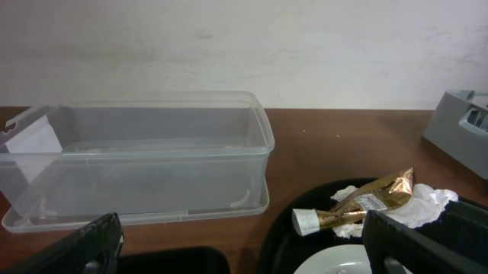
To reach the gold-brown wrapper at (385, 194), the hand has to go right.
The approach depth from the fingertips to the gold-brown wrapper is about 16.8 centimeters.
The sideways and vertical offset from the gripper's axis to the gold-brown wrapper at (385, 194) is 17.2 centimeters right and 12.1 centimeters down.
